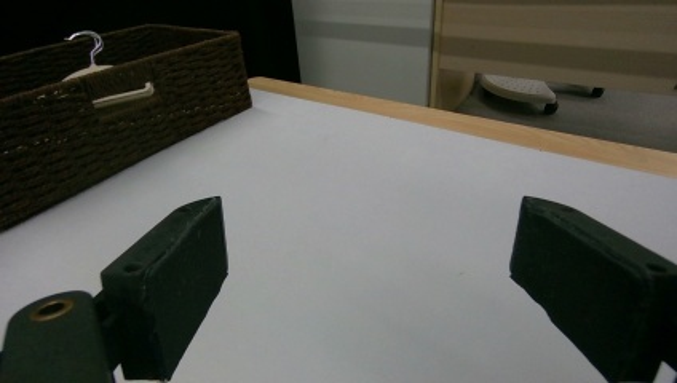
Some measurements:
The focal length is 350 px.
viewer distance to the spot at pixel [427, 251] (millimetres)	296
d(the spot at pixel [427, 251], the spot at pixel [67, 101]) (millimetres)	414
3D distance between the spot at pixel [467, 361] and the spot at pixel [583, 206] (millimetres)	199
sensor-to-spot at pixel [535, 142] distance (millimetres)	444
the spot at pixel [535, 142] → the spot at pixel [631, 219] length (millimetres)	167
